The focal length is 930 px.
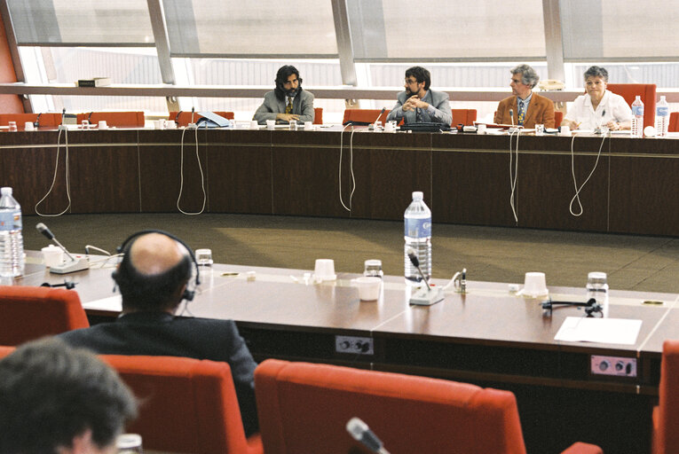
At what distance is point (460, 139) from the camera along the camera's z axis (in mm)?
7574

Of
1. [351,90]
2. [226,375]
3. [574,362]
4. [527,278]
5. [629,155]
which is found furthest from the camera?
[351,90]

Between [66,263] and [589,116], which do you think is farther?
[589,116]

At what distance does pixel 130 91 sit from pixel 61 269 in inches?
327

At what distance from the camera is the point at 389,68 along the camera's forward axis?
11.3 m

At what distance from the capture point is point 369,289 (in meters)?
3.31

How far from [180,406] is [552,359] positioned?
1.24 metres

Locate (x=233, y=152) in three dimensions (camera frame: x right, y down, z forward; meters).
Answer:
(-0.94, -0.67, 8.29)

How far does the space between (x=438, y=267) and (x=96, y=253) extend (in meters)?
2.47

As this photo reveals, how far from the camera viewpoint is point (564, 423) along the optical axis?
2.92 metres

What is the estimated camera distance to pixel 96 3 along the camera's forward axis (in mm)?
12109

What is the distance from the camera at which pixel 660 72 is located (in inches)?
395

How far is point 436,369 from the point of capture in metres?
2.92

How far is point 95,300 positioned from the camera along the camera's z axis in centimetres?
343

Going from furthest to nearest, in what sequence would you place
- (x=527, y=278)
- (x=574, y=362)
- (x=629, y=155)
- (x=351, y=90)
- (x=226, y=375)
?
(x=351, y=90)
(x=629, y=155)
(x=527, y=278)
(x=574, y=362)
(x=226, y=375)

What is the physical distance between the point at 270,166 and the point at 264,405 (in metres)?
6.27

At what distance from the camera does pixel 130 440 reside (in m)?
1.54

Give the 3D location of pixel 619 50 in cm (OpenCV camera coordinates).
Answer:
(303, -191, 1008)

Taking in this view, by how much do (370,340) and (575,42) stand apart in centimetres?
796

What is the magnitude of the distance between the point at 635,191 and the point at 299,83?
320 centimetres

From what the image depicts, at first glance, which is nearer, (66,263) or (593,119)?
(66,263)

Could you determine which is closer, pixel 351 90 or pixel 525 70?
pixel 525 70

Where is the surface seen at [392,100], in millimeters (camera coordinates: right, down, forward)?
(628, -1491, 10969)
